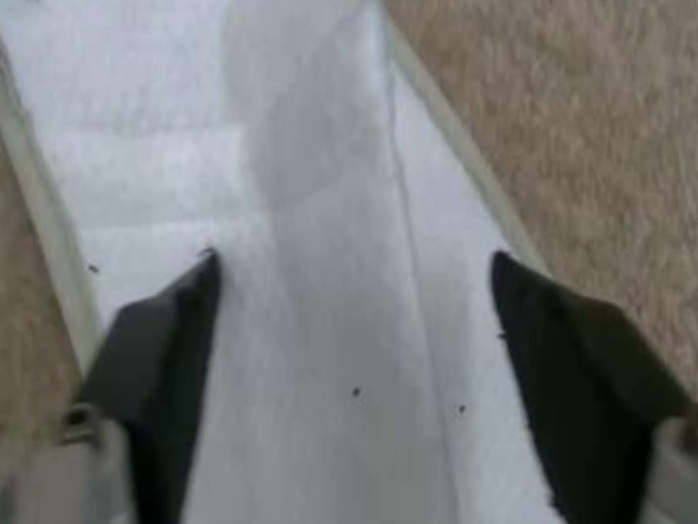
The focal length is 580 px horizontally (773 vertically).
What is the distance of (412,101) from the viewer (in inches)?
5.70

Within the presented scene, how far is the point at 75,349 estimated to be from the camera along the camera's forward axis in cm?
11.9

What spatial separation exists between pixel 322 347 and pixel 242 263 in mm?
24

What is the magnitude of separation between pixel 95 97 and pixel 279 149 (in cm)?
4.4

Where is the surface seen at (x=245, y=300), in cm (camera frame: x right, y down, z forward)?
(-2.5, 0.7, 13.4)

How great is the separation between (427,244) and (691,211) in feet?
0.231

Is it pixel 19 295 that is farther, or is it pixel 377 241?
pixel 377 241

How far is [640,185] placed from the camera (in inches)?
5.96

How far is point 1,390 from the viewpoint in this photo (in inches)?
4.43

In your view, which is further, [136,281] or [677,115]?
[677,115]

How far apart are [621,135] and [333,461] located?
0.096m

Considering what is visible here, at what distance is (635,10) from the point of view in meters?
0.158

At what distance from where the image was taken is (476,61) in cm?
14.7

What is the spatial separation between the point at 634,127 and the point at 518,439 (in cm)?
6.8

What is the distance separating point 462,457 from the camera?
14.0 centimetres

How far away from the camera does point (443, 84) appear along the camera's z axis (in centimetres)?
14.6

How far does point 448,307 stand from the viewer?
0.143 meters

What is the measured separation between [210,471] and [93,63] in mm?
76

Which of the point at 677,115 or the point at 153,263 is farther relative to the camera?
the point at 677,115

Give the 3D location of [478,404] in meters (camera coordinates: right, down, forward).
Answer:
(0.032, 0.027, 0.142)

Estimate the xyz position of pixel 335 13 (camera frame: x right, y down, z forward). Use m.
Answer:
(-0.004, -0.046, 0.145)
